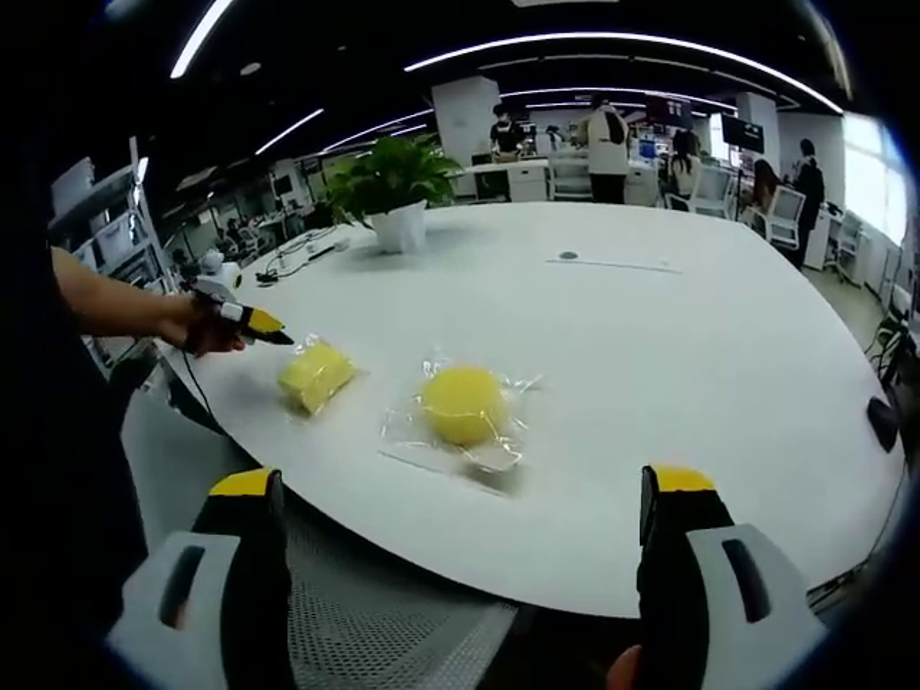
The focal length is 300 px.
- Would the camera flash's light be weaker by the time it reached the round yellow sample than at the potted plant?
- No
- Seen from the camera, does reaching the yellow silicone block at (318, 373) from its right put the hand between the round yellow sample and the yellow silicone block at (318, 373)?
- Yes
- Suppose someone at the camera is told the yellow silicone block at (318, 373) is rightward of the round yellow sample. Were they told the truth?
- No
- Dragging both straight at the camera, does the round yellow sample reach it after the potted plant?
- No
